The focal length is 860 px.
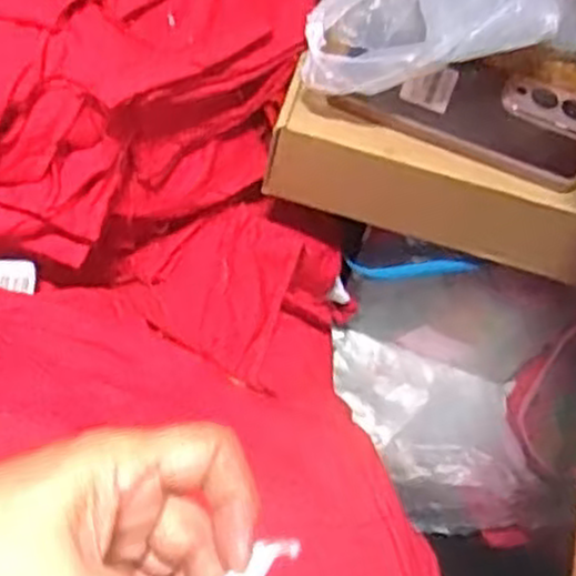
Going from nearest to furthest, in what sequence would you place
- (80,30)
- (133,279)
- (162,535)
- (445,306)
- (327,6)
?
(162,535), (80,30), (327,6), (133,279), (445,306)

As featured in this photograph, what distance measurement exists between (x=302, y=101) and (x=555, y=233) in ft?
0.58

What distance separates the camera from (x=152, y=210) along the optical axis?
1.903ft

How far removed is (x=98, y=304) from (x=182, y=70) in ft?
0.58

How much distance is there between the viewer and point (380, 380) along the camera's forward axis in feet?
2.45

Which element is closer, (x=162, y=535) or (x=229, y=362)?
(x=162, y=535)

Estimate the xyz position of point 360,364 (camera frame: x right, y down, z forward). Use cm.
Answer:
(6.1, 6.6, 75.2)

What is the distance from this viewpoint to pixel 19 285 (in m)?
0.57

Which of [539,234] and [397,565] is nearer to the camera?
[397,565]

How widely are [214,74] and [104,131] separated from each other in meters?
0.08

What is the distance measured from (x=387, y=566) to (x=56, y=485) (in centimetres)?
28.4

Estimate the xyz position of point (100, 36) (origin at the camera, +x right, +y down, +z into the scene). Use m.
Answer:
(-0.109, -0.146, 0.491)

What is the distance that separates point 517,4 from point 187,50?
0.19 m

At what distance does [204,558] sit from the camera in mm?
288

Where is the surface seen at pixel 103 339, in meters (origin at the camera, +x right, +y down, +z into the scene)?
(-0.123, 0.034, 0.566)

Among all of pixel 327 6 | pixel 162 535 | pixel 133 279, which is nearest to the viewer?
pixel 162 535

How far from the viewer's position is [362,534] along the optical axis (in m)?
0.50

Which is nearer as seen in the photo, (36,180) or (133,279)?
(36,180)

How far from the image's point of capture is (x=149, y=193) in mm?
572

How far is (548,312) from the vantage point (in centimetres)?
66.9

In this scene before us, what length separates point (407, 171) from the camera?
21.75 inches

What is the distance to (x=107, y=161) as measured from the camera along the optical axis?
524 millimetres

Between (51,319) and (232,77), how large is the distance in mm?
197
